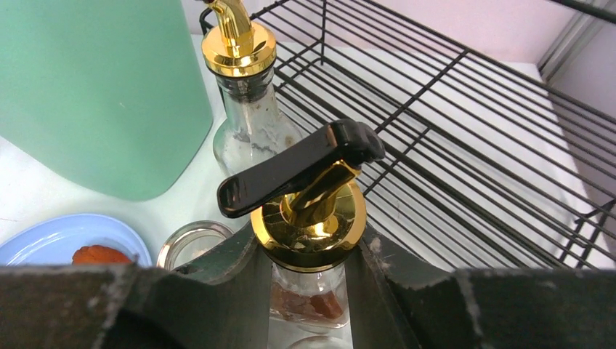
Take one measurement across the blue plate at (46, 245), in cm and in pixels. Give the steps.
True span ≈ 14.3 cm
Opposite edges: (11, 239), (142, 240)
Span in pixels = √((142 − 11)² + (240 − 239)²) = 131 px
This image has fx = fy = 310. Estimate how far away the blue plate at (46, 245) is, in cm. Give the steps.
Depth = focal length × true span ÷ span in pixels = 310 × 14.3 ÷ 131 = 33.8 cm
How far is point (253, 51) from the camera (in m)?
0.14
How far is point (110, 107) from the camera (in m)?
0.27
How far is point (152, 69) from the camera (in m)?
0.29
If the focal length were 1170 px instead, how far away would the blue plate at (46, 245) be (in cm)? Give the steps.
Depth = focal length × true span ÷ span in pixels = 1170 × 14.3 ÷ 131 = 127.7 cm
